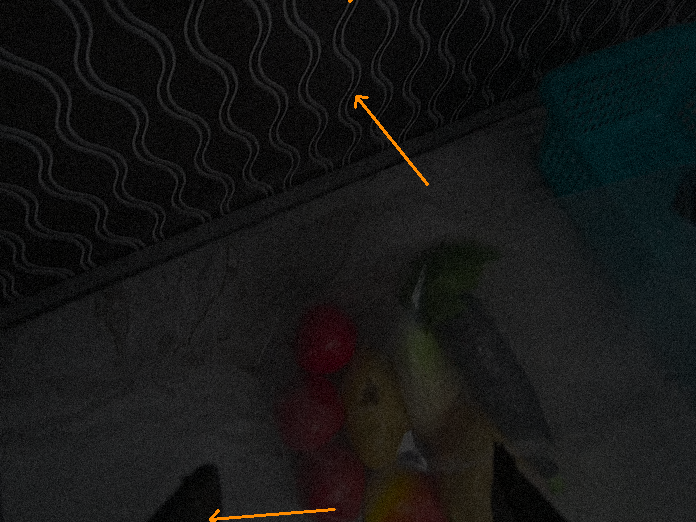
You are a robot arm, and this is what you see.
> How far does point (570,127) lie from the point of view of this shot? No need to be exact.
37 cm.
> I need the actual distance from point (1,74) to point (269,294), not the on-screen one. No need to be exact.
26 cm.
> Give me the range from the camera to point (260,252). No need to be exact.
44 cm.
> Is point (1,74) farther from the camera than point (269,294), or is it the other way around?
Point (269,294).
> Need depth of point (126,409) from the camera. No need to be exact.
38 cm.
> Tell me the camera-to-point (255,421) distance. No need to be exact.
38 cm.
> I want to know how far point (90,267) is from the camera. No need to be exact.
46 cm.
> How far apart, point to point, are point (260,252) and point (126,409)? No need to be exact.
20 cm.
